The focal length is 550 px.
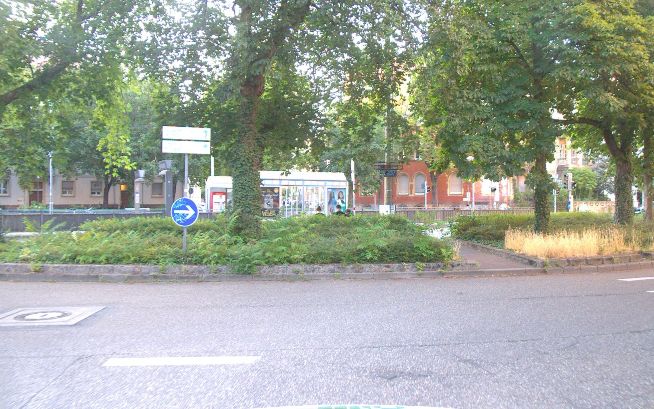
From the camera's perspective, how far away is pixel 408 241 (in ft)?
40.8

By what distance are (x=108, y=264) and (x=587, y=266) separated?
1074cm

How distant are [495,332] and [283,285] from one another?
481 centimetres

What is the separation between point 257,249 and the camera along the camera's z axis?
11932 millimetres

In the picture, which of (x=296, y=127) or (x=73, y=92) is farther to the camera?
(x=73, y=92)

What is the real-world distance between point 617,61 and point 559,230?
18.5 ft

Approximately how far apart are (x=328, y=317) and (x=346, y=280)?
370 centimetres

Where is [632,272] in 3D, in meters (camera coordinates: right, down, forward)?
(6.71, 1.52, 12.29)

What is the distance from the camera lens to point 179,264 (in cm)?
1146

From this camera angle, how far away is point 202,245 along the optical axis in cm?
1340

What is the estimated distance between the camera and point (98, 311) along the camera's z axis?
7.81 metres

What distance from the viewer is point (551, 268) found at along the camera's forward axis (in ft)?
41.0

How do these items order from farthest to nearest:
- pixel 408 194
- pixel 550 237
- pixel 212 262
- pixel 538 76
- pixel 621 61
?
pixel 408 194, pixel 538 76, pixel 550 237, pixel 621 61, pixel 212 262

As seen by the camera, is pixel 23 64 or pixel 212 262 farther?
pixel 23 64

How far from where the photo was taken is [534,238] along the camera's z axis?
14.0m

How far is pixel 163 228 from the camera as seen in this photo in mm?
15131

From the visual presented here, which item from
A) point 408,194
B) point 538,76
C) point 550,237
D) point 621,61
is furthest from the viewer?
point 408,194

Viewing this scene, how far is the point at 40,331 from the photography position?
259 inches

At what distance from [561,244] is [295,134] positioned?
7.16 meters

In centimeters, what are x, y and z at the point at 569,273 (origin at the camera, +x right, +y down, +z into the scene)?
(523, 152, 1215)

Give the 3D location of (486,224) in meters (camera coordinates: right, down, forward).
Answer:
(5.16, 0.74, 18.45)

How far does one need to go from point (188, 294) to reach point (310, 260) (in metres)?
3.15
